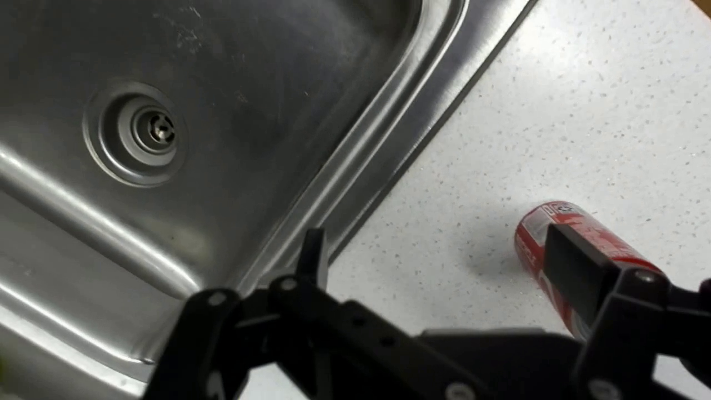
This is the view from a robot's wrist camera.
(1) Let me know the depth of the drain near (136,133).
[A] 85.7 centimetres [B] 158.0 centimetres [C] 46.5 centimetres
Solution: C
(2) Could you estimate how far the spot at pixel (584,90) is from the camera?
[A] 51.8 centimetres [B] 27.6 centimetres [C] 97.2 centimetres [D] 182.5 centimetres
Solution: B
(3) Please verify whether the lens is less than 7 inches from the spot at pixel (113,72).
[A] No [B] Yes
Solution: A
